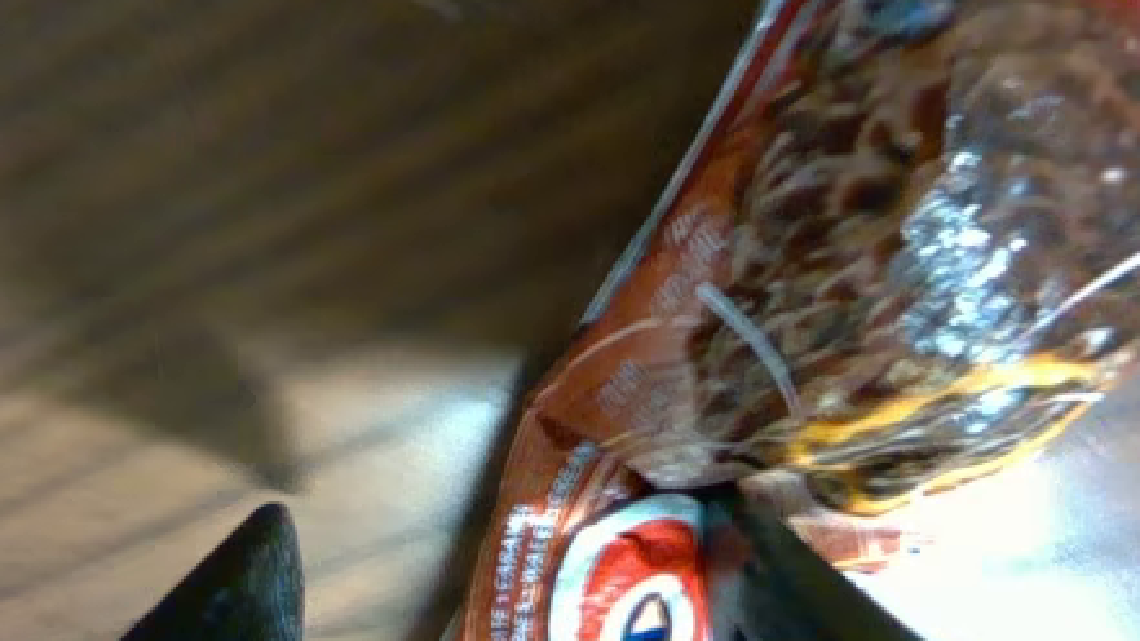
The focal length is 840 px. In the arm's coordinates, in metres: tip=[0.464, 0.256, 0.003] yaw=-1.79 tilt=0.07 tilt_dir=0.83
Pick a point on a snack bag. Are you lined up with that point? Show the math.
Snack bag: at (999, 161)
Spot straight below the gripper: (476, 570)
Offset right in the image ≈ 0.040 m
Offset up in the image ≈ 0.052 m
Image right, in the arm's axes = (cos(yaw), sin(yaw)) = (cos(-1.79), sin(-1.79)) = (-0.217, -0.976)
Image up, in the arm's axes = (-sin(yaw), cos(yaw)) = (0.976, -0.217)
Move = offset right × image right + offset up × image up = 0.040 × (-0.217, -0.976) + 0.052 × (0.976, -0.217) = (0.042, -0.050) m
Goal = tip + move = (0.464, 0.256) + (0.042, -0.050) = (0.506, 0.206) m
Distance to move = √(0.042² + (-0.050)²) = 0.065 m
Lined up (within 0.02 m)? 0.065 ≥ 0.02, so no
